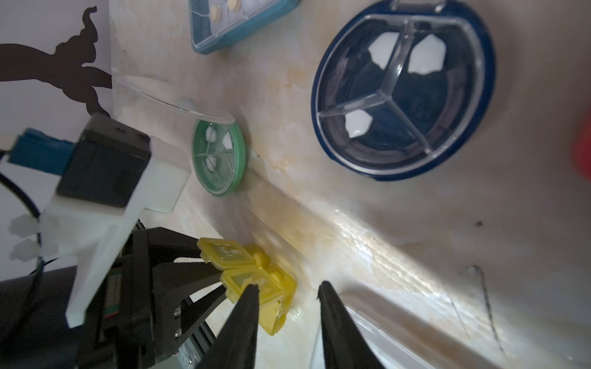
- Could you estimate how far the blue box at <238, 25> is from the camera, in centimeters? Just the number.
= 14.8
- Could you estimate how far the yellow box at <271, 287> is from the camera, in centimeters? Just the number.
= 14.8
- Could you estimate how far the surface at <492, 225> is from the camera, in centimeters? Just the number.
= 8.9
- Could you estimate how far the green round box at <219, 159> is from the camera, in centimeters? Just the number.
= 19.7
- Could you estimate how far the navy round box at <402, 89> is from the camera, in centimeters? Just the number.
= 9.7
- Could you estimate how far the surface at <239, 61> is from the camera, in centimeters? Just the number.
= 17.6
